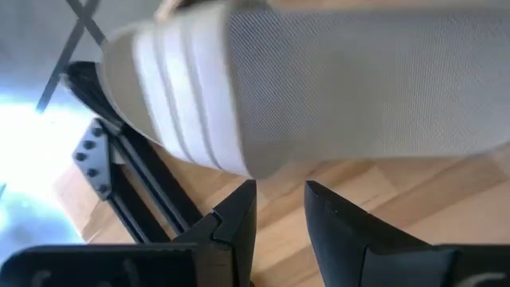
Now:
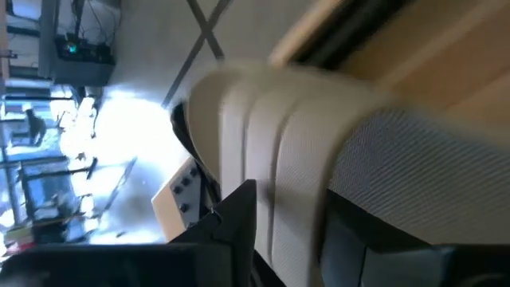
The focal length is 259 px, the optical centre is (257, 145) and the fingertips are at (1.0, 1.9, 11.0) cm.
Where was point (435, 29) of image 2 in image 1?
out of view
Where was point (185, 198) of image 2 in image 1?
[91, 163]
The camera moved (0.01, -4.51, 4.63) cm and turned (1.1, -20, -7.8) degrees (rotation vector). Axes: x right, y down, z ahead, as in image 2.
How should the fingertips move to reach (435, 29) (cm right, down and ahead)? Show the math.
In image 1: out of view, so can't triangulate
Depth ≈ 11.8 cm
Right of the camera ≈ 8.3 cm
Down from the camera ≈ -5.4 cm
From the fingertips = (right, down, depth) - fingertips = (8.3, -5.4, 11.8) - (1.0, 1.9, 11.0) = (7.3, -7.3, 0.8) cm
Would the fingertips close on that exact spot? no
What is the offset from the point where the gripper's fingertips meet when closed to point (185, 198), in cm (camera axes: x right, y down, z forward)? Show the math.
In image 1: (91, 163)
Lens distortion: small
With the camera's turn undone = (91, 163) rotated by (-1.1, 20, 7.8) degrees = (198, 151)
Shift in y = 151 - 198 = -47 px
Pixels from centre = 151 - 145 = 6 px
Depth = (focal length × move down - pixels from centre × move ahead) / shift = (259 × (-4.51) - 6 × 4.63) / (-47) = (-1168.09 - 27.78) / (-47) = -1195.87 / (-47) = 25.4 cm
Right of the camera = (x - centre x) × depth / focal length = (185 - 257) × 25.4 / 259 = -7.1 cm
Down from the camera = (y - centre y) × depth / focal length = (198 - 145) × 25.4 / 259 = 5.2 cm
From the fingertips = (right, down, depth) - fingertips = (-7.1, 5.2, 25.4) - (1.0, 1.9, 11.0) = (-8.1, 3.3, 14.4) cm
Would the fingertips close on that exact spot? no
